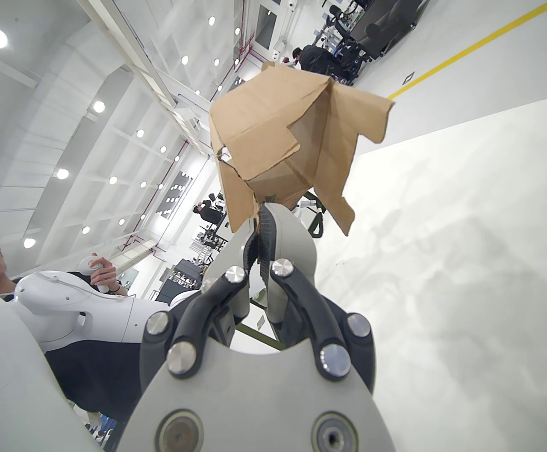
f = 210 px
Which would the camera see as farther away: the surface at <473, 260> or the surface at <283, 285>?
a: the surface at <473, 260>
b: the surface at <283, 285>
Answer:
a
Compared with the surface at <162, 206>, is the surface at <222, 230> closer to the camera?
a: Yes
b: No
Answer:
a
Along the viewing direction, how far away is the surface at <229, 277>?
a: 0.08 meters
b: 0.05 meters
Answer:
a
